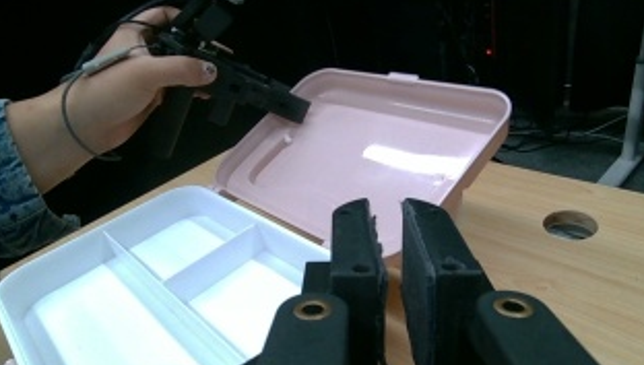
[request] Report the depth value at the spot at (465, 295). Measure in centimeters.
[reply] ~7.2 cm
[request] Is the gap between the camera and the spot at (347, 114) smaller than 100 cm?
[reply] yes
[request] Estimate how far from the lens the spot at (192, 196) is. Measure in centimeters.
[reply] ~38.1 cm
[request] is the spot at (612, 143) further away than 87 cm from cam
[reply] yes
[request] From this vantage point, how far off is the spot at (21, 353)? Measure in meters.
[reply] ~0.243 m
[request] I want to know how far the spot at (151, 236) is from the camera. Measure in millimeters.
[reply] ~371 mm
